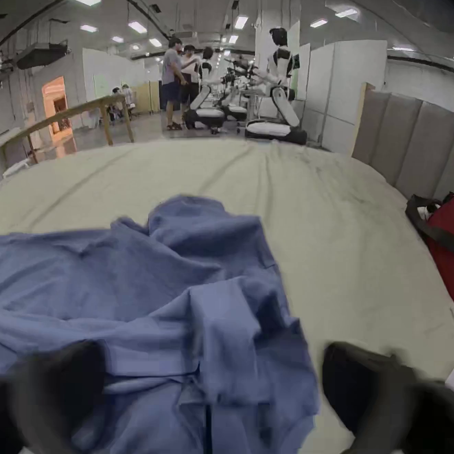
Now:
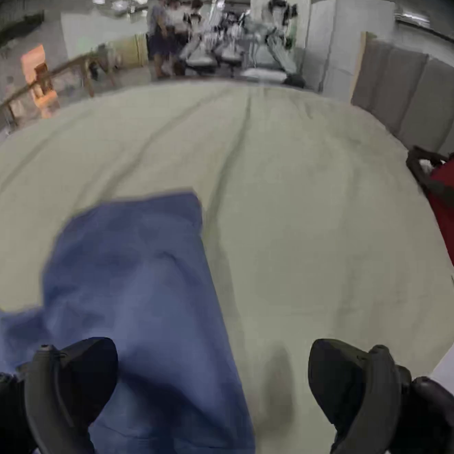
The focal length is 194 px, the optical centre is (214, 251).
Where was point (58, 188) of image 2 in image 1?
hidden
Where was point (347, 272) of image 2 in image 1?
[362, 315]
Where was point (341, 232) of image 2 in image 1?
[356, 284]
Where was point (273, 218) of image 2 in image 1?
[304, 277]
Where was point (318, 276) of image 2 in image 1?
[341, 320]
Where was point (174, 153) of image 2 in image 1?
hidden
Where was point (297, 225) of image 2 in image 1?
[323, 282]
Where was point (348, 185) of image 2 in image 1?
[358, 243]
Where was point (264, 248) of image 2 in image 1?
[300, 302]
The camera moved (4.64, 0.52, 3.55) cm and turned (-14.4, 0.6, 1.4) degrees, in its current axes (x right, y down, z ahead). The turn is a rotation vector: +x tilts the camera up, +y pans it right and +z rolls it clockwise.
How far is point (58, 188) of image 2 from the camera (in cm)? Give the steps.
Same point in image 1: hidden, so can't triangulate
Estimated depth ≈ 19.8 cm
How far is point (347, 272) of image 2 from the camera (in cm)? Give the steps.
Same point in image 1: (362, 315)
Lens distortion: too large to triangulate
Estimated depth ≈ 14.3 cm
